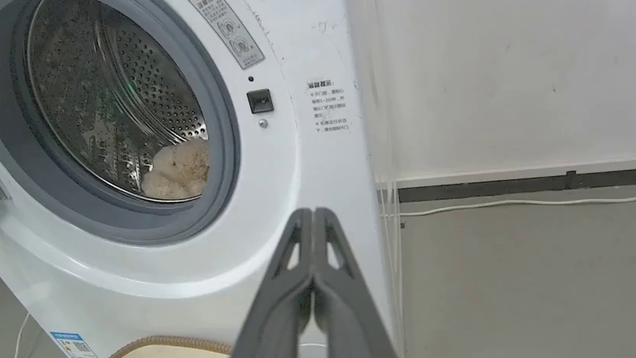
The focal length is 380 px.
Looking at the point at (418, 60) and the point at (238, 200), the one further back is the point at (418, 60).
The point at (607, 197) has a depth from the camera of eighty-four centimetres.
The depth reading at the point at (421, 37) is eighty centimetres.
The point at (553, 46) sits seventy-seven centimetres from the camera.
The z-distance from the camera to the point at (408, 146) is ninety-two centimetres.
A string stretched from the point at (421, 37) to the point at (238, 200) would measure fifty-eight centimetres.
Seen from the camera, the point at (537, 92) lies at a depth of eighty-one centimetres.
